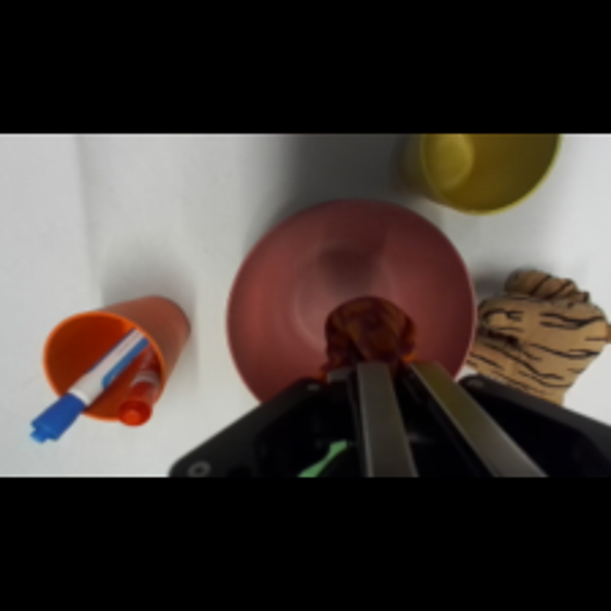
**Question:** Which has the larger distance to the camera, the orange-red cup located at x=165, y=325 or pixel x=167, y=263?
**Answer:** pixel x=167, y=263

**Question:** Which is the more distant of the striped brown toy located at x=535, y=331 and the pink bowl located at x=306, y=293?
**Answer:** the pink bowl

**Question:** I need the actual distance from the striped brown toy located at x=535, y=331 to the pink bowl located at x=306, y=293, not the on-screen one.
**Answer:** 6.7 inches

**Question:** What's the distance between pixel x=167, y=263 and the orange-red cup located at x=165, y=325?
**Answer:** 2.5 inches

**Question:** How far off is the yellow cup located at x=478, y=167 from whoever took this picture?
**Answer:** 9.8 inches

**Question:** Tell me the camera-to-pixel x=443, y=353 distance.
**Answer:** 10.0 inches

